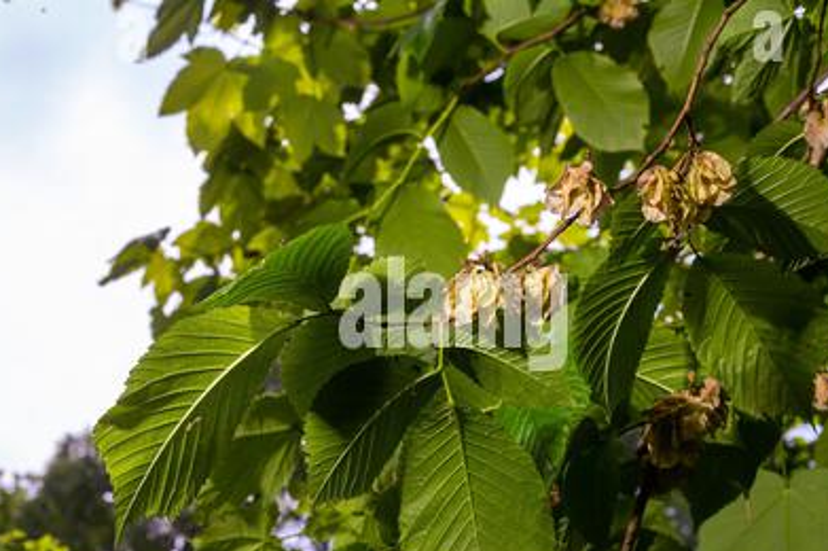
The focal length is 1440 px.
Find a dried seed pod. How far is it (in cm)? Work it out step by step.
Position in the image: (682, 424)
Endpoints: (649, 460), (718, 384)
Apparent size = sqrt((718 - 649)^2 + (460 - 384)^2) = 103 px
True size ≈ 4.9 cm
Distance = focal length * true size / apparent size = 1440 * 4.9 / 103 = 68.5 cm
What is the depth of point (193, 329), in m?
0.616
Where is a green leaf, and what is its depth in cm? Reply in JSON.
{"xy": [473, 518], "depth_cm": 61.5}
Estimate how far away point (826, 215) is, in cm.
61.9
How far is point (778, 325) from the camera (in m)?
0.630
